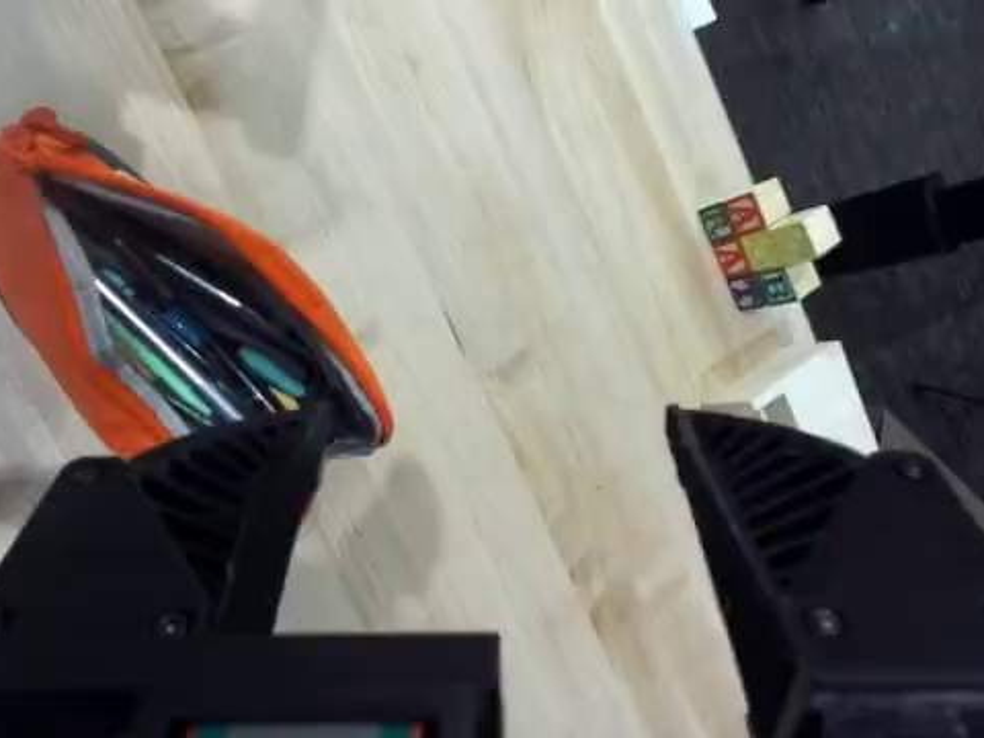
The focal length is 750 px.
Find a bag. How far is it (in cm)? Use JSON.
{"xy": [306, 329], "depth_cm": 35.3}
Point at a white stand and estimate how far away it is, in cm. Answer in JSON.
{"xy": [816, 398], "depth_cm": 57.1}
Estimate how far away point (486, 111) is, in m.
0.514
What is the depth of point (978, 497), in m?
2.247
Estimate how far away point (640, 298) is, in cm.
56.4
